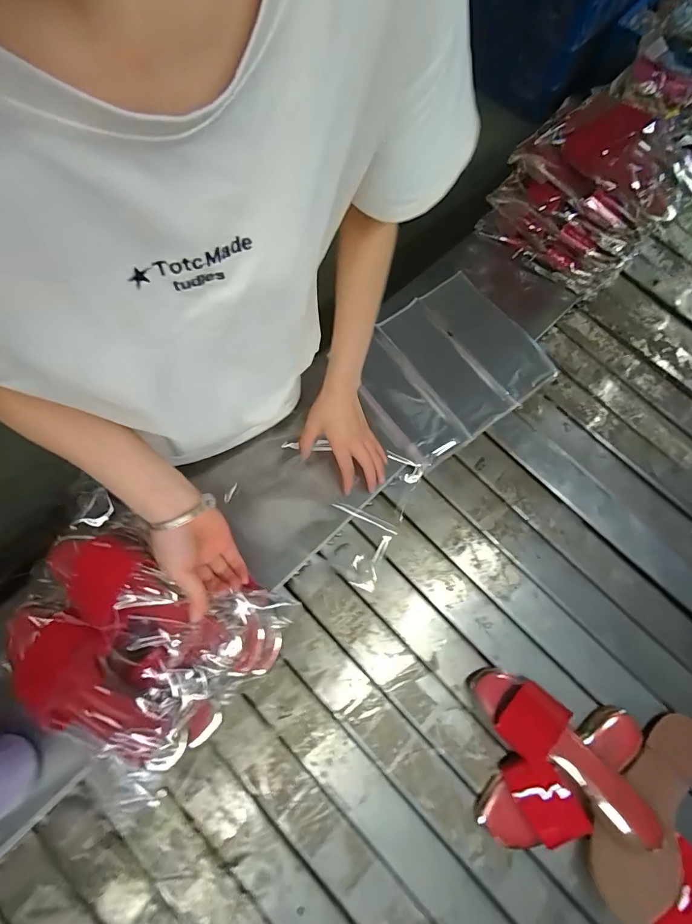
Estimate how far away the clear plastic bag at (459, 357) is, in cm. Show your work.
Opposite edges: (382, 442), (528, 334)
True size ≈ 30.5 cm
Size in the image = √((528 - 382)² + (442 - 334)²) = 182 px
Focal length ≈ 390 px
Distance from the camera = focal length × true size / size in the image = 390 × 30.5 / 182 = 65.4 cm
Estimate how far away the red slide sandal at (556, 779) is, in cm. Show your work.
Opposite edges: (477, 822), (657, 822)
True size ≈ 22.2 cm
Size in the image = 657 - 477 = 180 px
Distance from the camera = focal length × true size / size in the image = 390 × 22.2 / 180 = 48.1 cm
